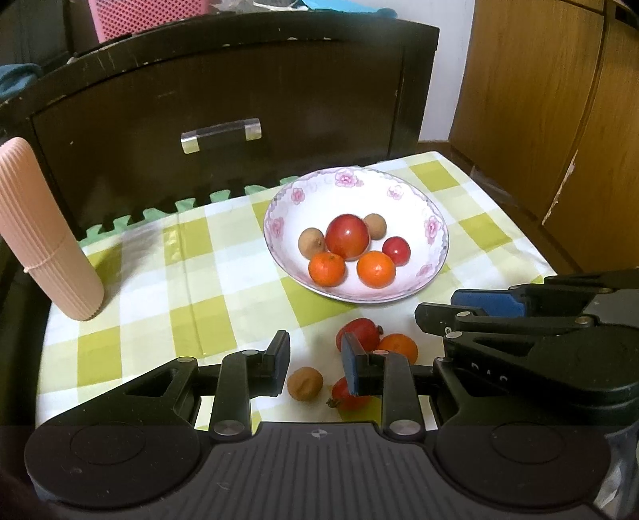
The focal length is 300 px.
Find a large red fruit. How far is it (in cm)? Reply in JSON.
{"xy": [346, 236], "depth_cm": 26.8}
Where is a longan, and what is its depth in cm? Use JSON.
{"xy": [304, 383], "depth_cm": 20.6}
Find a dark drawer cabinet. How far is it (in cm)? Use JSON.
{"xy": [220, 100], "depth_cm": 27.7}
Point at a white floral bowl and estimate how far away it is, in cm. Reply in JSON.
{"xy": [276, 212], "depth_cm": 30.2}
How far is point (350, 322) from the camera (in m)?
0.261
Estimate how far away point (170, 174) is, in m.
0.321
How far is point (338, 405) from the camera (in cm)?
20.4
